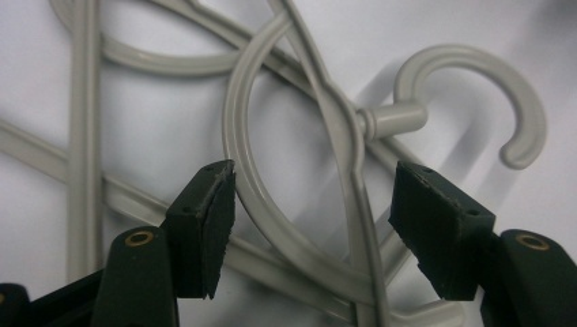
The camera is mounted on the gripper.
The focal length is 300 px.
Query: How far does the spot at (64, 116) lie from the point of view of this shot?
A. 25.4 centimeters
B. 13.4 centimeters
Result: B
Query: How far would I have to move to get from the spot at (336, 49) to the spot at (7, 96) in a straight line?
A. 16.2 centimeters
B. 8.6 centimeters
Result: A
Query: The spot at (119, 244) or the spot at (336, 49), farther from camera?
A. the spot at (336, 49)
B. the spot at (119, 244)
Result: A
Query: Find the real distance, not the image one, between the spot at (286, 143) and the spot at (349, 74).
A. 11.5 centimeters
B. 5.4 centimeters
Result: B
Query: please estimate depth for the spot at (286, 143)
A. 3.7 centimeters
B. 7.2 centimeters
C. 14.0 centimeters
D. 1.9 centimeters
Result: C
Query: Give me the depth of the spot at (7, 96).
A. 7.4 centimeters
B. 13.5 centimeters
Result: B
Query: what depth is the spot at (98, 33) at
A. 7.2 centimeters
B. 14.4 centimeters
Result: B
